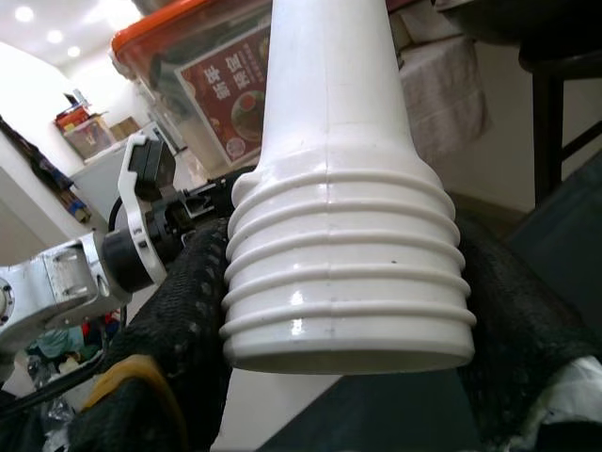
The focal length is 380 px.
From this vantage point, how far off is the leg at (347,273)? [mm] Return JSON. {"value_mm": 58}
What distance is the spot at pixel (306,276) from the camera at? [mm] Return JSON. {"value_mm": 59}
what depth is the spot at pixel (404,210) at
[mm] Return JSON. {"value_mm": 64}
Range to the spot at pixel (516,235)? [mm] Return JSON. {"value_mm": 202}
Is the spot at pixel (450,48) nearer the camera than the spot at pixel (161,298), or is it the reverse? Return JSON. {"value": "spot at pixel (161,298)"}
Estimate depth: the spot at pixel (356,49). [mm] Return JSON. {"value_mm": 84}
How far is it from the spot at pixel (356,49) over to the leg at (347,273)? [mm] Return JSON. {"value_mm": 53}
